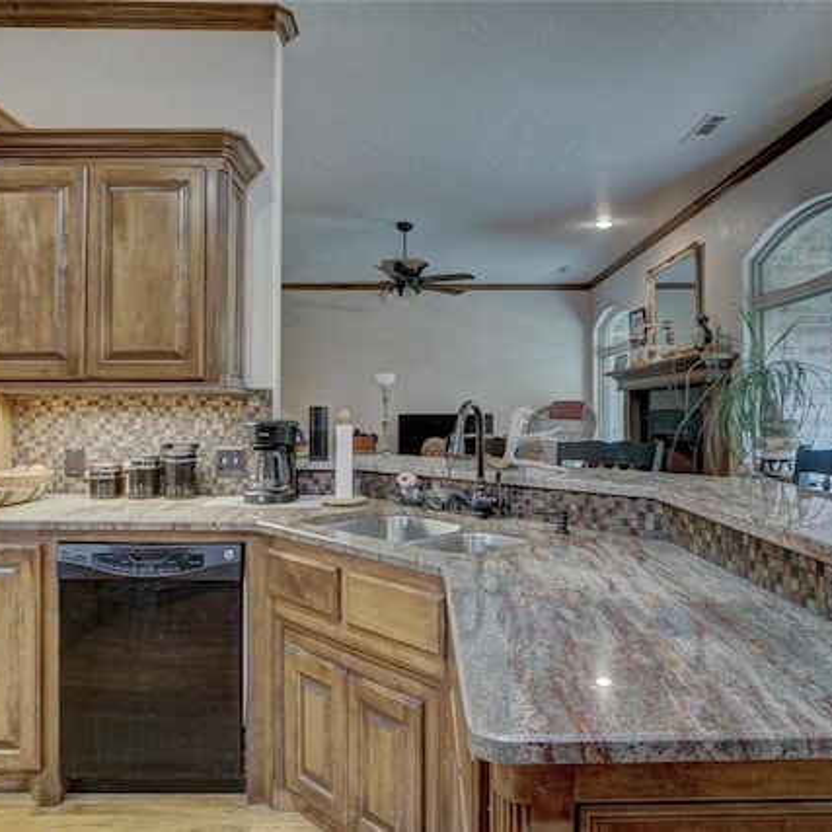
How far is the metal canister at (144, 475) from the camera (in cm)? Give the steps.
Endpoints: (141, 456), (141, 499)
Physical span ≈ 17.5 cm
Span in the image = 499 - 456 = 43 px
Focal length ≈ 630 px
Distance from the camera = focal length × physical span / span in the image = 630 × 17.5 / 43 = 256.4 cm
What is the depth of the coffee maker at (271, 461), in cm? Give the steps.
Endpoints: (272, 419), (271, 503)
Physical span ≈ 33.6 cm
Span in the image = √((272 - 271)² + (503 - 419)²) = 84 px
Distance from the camera = focal length × physical span / span in the image = 630 × 33.6 / 84 = 252.0 cm
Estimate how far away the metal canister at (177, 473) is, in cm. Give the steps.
Endpoints: (179, 442), (179, 498)
Physical span ≈ 23.5 cm
Span in the image = 498 - 442 = 56 px
Distance from the camera = focal length × physical span / span in the image = 630 × 23.5 / 56 = 264.4 cm
